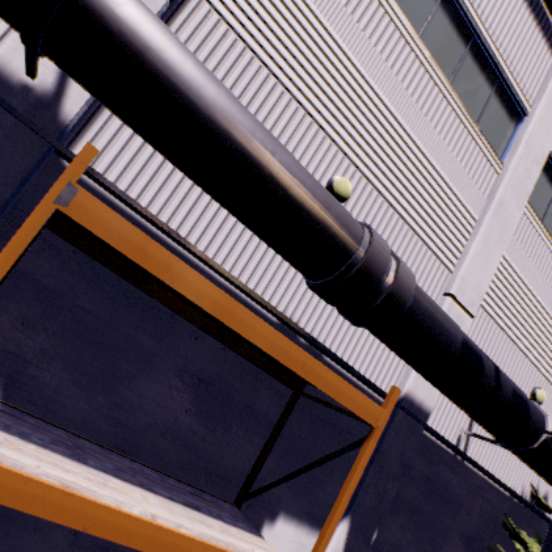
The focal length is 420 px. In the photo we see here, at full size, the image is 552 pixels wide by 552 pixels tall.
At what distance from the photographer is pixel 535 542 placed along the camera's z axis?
6.42m

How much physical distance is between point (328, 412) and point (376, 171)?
4.44m

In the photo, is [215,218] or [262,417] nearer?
[215,218]

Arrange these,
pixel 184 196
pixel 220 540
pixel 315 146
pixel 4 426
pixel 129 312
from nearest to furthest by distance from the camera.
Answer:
1. pixel 4 426
2. pixel 220 540
3. pixel 129 312
4. pixel 184 196
5. pixel 315 146

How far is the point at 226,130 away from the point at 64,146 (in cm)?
214

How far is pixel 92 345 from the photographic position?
5277 millimetres

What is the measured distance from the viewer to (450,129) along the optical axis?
8898 millimetres

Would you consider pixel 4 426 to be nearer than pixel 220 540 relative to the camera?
Yes

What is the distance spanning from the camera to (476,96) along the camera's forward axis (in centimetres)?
953

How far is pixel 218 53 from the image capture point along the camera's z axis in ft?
20.3

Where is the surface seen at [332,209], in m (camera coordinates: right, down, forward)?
(0.69, -0.82, 5.31)

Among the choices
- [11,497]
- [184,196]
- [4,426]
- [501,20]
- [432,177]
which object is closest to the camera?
[11,497]

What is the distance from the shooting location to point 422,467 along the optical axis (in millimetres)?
8675

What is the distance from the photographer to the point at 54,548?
16.5ft

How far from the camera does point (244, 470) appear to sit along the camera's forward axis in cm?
646

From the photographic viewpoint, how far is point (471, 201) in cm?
931

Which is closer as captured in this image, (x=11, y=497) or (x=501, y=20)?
(x=11, y=497)

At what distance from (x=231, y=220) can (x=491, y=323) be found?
22.5ft

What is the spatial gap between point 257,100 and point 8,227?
3.92 metres

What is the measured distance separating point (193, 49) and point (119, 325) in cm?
395

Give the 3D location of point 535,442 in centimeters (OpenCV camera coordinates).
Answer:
(494, 320, 806)

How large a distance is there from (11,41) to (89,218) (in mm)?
2750

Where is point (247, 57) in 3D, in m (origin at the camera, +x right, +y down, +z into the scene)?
(-0.45, -3.24, 6.44)
